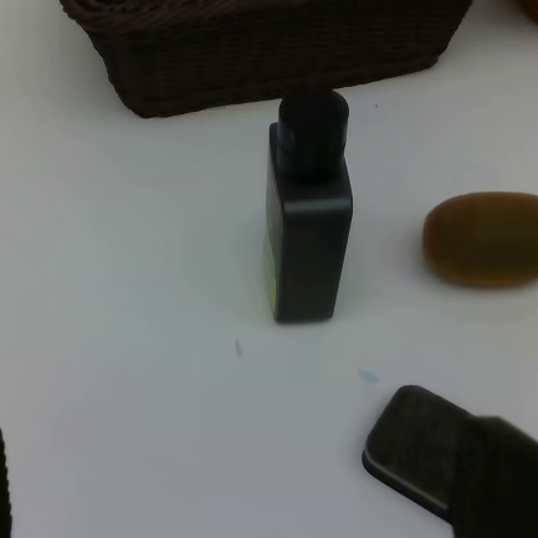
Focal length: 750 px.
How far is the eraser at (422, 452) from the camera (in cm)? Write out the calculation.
Actual span ≈ 5.6 cm
Edges: (399, 493), (451, 402)
Apparent span = sqrt((451 - 399)^2 + (493 - 402)^2) = 105 px
Depth = focal length * actual span / apparent span = 750 * 5.6 / 105 = 40.0 cm
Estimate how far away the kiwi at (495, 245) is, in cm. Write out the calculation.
Actual span ≈ 5.9 cm
Edges: (495, 191), (495, 287)
Apparent span = 287 - 191 = 96 px
Depth = focal length * actual span / apparent span = 750 * 5.9 / 96 = 46.1 cm
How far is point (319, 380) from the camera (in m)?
0.43
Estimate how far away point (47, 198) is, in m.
0.52
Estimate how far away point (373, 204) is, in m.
0.50
